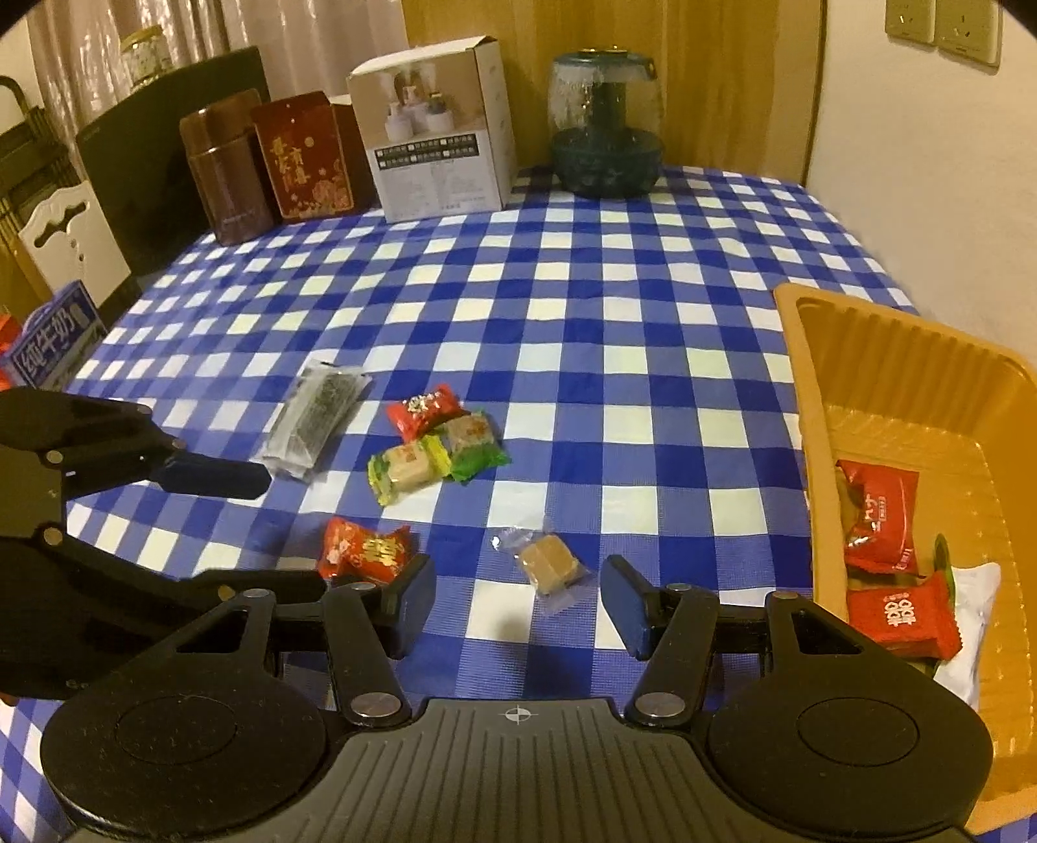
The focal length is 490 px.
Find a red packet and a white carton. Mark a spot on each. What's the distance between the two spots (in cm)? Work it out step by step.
Red packet: at (425, 412), depth ≈ 26.5 cm
White carton: at (441, 137), depth ≈ 40.2 cm
Offset in the image plane ≈ 28.6 cm
Depth offset = 40.2 - 26.5 = 13.7 cm
Distance = √(offset in the image plane² + depth offset²) = √(28.6² + 13.7²) = 31.7 cm
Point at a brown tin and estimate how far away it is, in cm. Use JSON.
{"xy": [227, 172], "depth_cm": 44.1}
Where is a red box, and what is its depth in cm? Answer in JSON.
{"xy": [305, 159], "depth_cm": 45.0}
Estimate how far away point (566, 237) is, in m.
0.413
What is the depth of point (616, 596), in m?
0.118
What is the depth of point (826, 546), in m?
0.136
